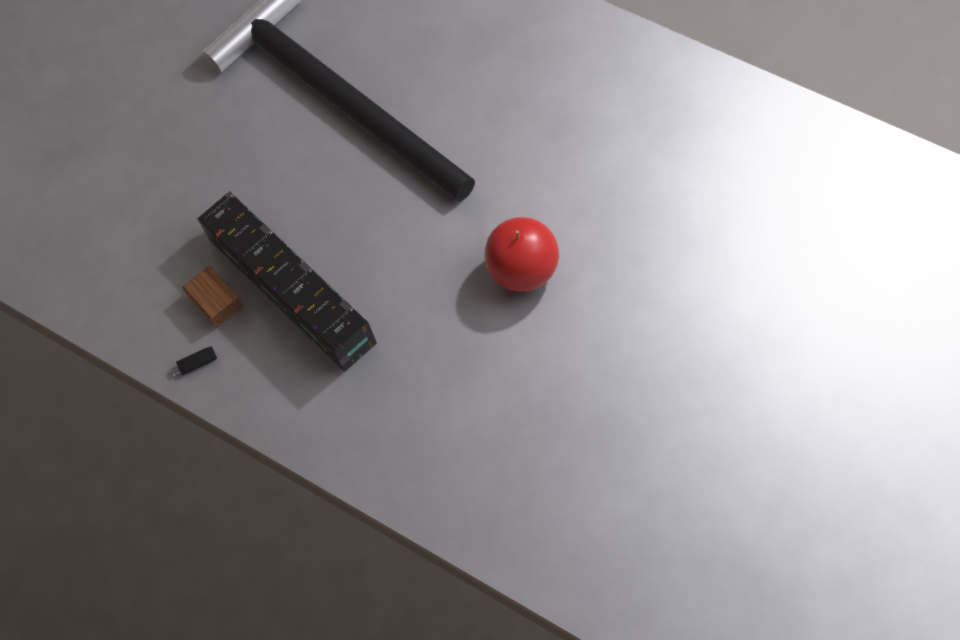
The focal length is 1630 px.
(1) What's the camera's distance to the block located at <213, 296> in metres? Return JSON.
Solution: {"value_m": 1.44}
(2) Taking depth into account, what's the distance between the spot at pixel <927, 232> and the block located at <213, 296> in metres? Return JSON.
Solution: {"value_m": 0.62}
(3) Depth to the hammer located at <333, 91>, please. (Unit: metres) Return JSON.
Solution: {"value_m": 1.51}
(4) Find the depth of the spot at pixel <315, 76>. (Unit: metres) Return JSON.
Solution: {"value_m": 1.52}
